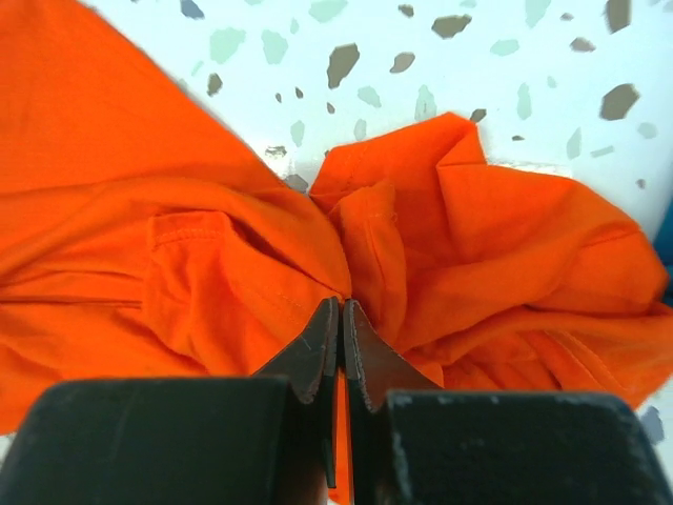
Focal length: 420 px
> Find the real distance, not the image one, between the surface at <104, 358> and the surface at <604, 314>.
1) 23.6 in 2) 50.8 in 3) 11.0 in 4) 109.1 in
3)
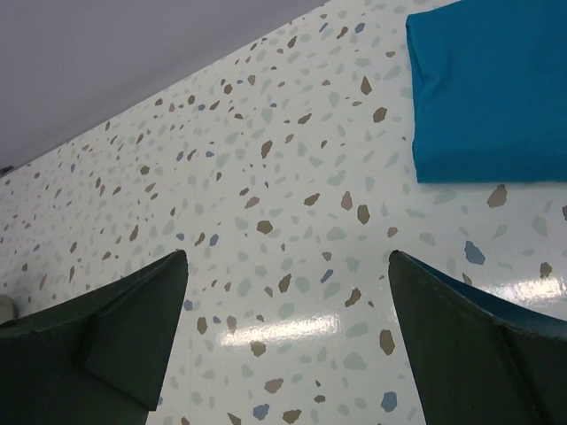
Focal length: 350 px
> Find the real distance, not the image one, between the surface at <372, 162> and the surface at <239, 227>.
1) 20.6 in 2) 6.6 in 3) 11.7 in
2)
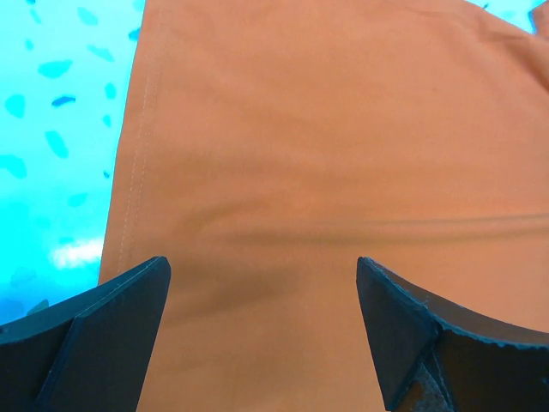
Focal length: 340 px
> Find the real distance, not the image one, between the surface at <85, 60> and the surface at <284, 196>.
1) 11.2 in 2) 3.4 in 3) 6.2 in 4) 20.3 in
3)
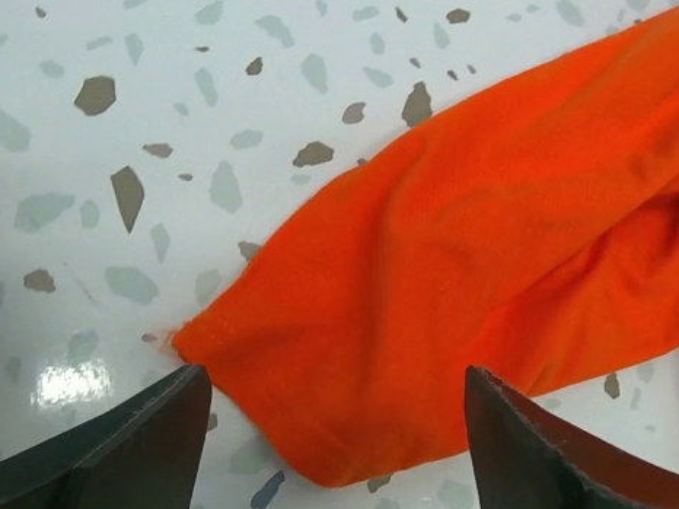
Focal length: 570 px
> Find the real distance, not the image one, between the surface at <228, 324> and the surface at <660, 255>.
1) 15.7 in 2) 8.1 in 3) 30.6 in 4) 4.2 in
2)
